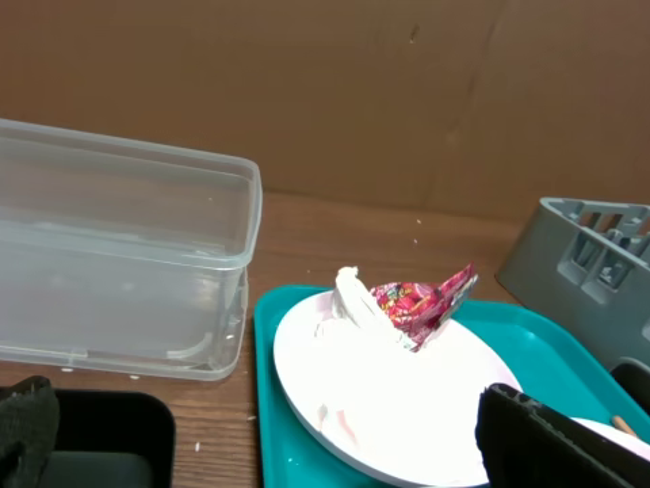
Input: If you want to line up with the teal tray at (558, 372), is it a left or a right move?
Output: right
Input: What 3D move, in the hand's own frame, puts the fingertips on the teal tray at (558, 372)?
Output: right: 255mm; down: 197mm; forward: 225mm
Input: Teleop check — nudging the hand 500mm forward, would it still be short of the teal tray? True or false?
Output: false
